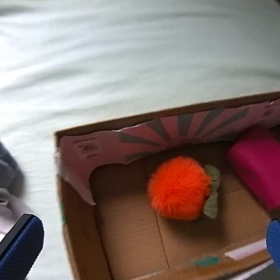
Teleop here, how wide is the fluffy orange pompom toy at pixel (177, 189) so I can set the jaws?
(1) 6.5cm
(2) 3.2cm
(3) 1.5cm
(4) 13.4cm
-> (1)
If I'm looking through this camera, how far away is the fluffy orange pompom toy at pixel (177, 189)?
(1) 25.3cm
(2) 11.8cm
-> (1)
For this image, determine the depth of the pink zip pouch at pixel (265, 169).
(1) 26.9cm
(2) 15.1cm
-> (1)
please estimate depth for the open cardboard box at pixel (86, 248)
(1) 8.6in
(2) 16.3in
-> (1)
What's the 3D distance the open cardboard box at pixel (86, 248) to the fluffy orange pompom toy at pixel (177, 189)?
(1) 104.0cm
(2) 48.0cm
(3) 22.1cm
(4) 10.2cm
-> (4)
